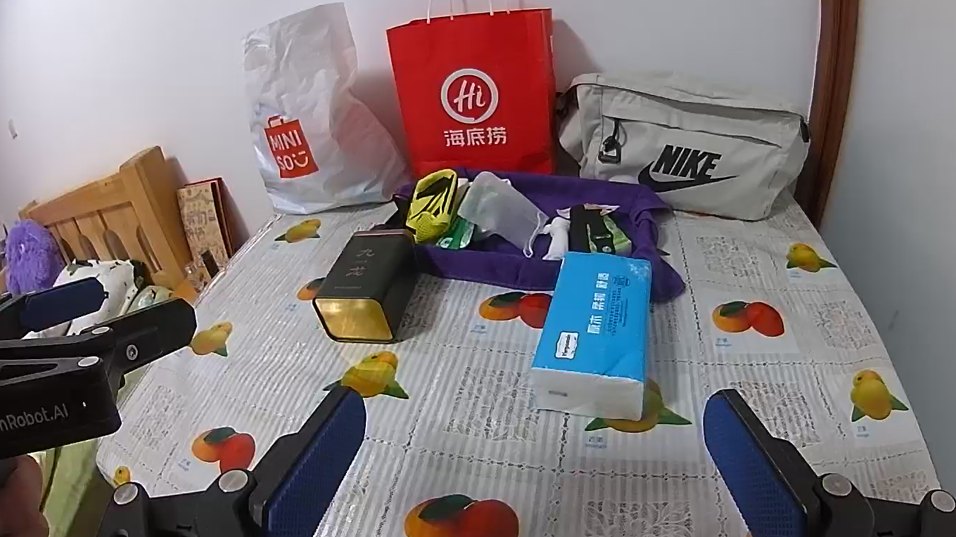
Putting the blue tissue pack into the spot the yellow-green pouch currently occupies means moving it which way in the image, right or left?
left
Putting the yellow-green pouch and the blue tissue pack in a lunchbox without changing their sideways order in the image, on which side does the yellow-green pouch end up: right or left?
left
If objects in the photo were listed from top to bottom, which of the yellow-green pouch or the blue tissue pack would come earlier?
the yellow-green pouch
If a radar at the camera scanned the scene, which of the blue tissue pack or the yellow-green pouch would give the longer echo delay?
the yellow-green pouch
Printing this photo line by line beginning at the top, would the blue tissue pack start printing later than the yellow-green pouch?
yes
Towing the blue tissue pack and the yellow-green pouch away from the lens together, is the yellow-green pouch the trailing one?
no
